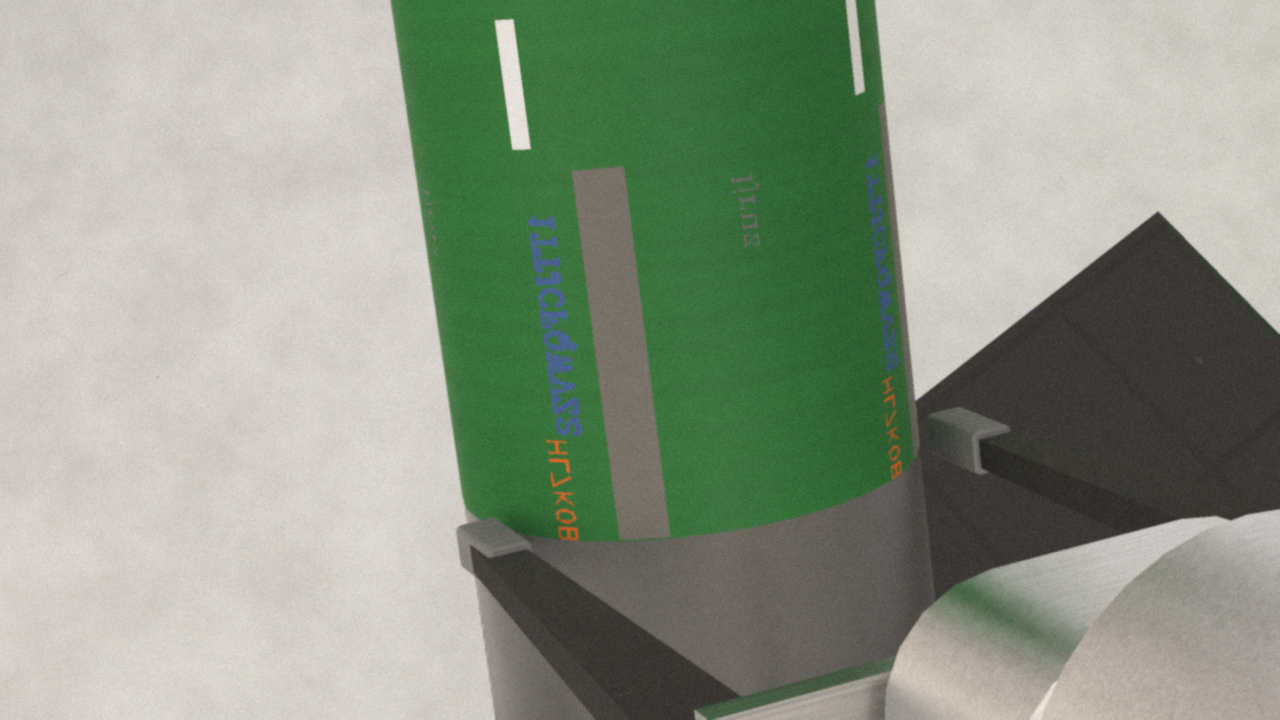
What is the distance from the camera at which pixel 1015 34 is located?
5.006 ft

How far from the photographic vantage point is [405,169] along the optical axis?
4.901 feet

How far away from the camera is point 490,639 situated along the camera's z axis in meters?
0.50

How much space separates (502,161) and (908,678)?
0.14 metres

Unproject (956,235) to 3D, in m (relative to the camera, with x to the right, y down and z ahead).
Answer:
(0.179, -0.070, 1.477)

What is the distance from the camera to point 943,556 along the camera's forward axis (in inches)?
25.53

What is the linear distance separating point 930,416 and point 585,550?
0.259ft

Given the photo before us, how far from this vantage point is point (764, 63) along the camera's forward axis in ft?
1.46

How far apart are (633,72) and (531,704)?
0.402 feet

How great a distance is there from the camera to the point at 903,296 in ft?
1.60

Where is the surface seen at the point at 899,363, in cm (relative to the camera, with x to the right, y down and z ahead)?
(4.8, 0.1, 48.1)

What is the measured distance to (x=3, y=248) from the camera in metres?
1.48

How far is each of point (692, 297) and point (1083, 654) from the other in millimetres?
147

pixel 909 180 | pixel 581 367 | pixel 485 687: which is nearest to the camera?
pixel 581 367

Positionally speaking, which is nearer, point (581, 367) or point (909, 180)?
point (581, 367)

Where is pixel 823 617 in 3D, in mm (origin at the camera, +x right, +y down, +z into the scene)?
(33, 46, 470)

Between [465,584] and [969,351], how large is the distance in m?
0.31

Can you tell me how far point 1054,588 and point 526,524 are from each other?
0.474 ft

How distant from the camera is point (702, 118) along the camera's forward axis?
0.44 meters

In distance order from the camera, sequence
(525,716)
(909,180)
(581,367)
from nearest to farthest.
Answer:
(581,367), (525,716), (909,180)

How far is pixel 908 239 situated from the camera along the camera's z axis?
1476 mm

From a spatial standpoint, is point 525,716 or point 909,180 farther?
point 909,180

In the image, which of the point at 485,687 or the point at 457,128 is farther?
the point at 485,687
